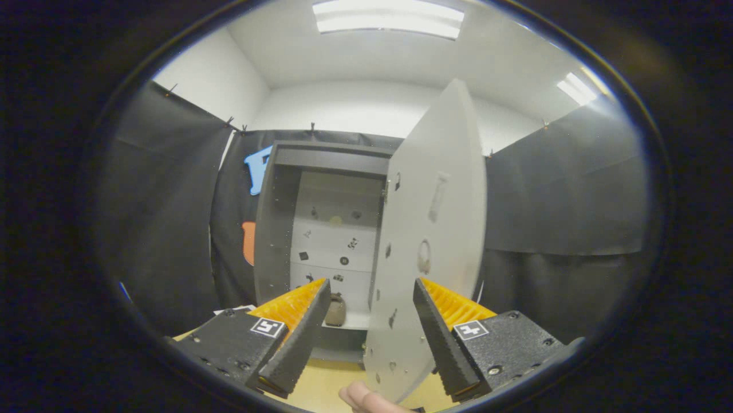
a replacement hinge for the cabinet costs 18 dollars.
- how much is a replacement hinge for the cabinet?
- 18 dollars
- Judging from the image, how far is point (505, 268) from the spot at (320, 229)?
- Point (505, 268) and the spot at (320, 229) sit about 1074 mm from each other.
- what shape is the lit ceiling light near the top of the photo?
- it's a long rectangle.
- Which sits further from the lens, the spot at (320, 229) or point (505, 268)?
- In terms of distance to the camera, between point (505, 268) and the spot at (320, 229) the larger belongs to point (505, 268).
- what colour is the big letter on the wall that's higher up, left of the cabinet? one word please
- blue
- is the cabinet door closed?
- no, the cabinet door is standing open.
